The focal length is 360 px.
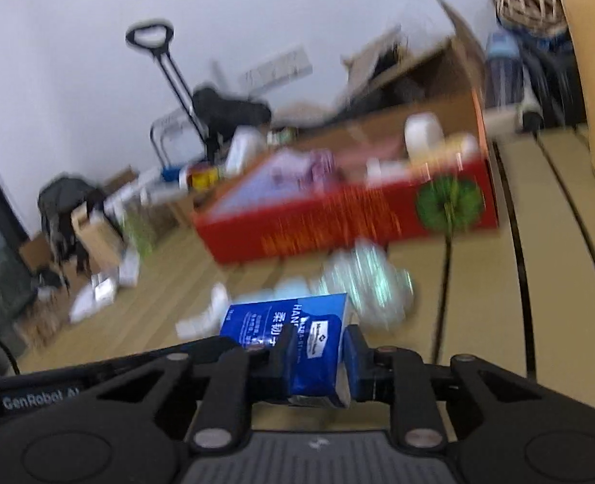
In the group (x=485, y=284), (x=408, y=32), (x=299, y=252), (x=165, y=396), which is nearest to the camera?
(x=165, y=396)

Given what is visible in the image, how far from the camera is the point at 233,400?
0.067 meters

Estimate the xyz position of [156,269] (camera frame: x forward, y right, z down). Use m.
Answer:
(0.568, -0.236, 0.046)

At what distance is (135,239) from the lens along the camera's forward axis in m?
0.660

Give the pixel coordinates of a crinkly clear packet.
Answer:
(368,282)

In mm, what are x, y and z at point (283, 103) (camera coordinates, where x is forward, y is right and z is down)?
(1128, -50, -460)

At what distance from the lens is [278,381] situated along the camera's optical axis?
0.087 meters

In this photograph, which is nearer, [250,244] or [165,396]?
[165,396]

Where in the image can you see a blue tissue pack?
(290,320)

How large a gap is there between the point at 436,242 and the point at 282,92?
96.3 cm

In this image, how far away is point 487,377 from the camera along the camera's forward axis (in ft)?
0.253

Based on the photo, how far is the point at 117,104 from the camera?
4.478 feet

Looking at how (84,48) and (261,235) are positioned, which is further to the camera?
(84,48)

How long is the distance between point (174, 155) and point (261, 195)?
1.108 meters

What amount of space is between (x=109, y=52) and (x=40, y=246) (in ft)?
3.462

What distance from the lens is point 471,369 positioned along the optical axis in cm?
7.9

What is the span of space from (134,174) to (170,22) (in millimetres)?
733

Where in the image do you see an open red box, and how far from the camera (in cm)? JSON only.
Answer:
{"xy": [344, 219], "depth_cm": 32.2}

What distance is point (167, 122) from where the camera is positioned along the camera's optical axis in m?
1.335

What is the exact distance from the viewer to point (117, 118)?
4.625 feet
